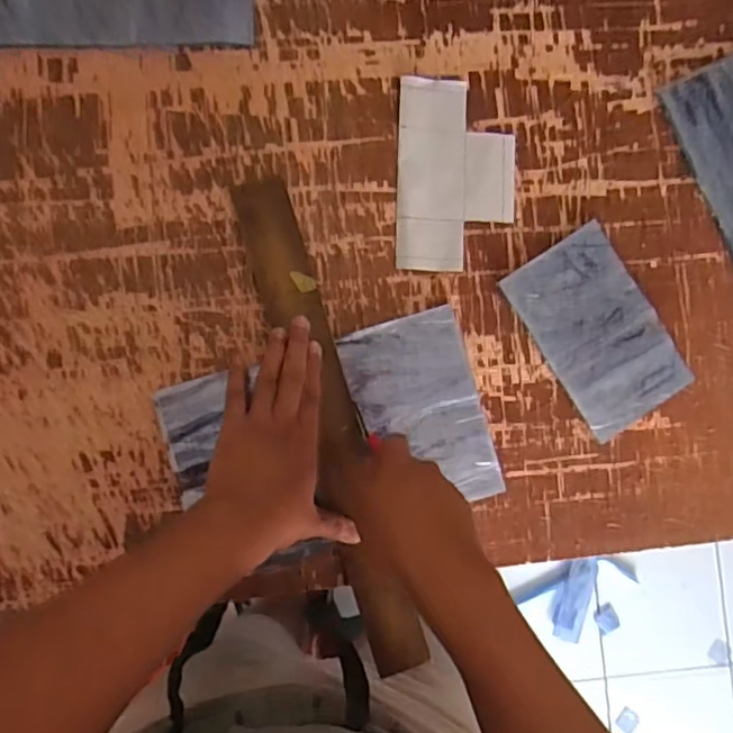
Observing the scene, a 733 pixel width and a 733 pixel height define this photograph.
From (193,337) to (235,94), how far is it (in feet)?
0.708

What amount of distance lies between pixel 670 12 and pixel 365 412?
1.543 feet

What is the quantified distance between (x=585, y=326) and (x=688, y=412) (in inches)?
4.99

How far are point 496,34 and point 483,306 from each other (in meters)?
0.251

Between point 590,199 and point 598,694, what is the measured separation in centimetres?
126.8

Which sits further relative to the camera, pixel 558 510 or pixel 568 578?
pixel 568 578

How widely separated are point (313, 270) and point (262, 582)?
0.273 m

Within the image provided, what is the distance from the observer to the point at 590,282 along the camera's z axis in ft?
1.864

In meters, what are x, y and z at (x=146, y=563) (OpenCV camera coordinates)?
(-0.127, 0.114, 0.367)

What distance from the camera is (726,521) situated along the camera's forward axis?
1.920 ft

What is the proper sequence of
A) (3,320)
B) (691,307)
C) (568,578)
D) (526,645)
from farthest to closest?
1. (568,578)
2. (691,307)
3. (3,320)
4. (526,645)

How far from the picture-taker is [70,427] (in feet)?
1.747

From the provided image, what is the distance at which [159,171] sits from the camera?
54.5 cm

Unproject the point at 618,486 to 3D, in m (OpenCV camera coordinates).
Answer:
(0.228, 0.108, 0.574)

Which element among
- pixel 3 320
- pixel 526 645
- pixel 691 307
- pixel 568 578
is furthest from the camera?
pixel 568 578

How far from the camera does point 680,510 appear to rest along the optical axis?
1.902 feet

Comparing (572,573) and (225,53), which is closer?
(225,53)

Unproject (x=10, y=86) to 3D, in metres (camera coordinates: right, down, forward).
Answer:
(-0.301, -0.237, 0.536)

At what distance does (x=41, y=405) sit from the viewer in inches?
20.89

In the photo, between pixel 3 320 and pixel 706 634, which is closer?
pixel 3 320

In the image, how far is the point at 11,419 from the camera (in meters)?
0.527

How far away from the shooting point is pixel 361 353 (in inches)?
21.82

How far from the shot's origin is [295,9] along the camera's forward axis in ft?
1.849
